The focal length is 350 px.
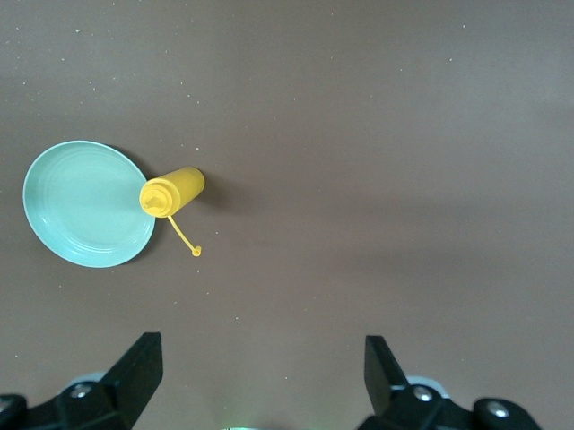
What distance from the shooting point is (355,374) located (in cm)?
63.5

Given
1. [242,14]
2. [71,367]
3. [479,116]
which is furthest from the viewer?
[71,367]

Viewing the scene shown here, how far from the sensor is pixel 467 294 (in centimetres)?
59.6

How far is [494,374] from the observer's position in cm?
63.7

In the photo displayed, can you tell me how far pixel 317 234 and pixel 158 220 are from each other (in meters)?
0.258

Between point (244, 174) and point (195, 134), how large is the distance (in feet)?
0.305

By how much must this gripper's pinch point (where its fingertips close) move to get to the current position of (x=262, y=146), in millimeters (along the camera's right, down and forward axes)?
(-30, -166, 363)

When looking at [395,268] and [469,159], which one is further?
[395,268]

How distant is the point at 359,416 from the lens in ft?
2.165

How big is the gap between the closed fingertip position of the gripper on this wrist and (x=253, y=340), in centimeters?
48.3

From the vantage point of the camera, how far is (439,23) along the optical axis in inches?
19.16

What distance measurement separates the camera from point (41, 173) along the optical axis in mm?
515

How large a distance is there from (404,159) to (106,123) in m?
0.455

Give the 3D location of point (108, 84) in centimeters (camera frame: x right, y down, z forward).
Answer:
(-26.3, -19.3, 50.2)

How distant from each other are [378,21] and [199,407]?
2.368ft

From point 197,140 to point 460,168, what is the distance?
0.408 metres

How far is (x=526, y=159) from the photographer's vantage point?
0.537 meters

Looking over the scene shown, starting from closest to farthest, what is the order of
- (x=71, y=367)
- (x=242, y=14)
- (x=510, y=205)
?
(x=242, y=14) < (x=510, y=205) < (x=71, y=367)

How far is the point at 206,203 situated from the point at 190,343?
260 mm

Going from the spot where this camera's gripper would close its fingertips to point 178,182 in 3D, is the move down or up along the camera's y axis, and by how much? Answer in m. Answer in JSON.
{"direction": "up", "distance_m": 0.102}

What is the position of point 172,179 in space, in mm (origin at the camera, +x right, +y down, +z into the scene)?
(-139, -44, 412)

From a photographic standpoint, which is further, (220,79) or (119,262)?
(119,262)

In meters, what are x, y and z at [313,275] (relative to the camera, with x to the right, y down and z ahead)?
(0.040, 0.099, 0.583)

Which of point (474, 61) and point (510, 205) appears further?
point (510, 205)

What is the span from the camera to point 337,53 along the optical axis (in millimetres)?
495

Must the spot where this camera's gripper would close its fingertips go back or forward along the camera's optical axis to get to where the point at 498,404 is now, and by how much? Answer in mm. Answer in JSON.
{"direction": "back", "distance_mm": 68}

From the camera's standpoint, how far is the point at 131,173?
1.719 ft
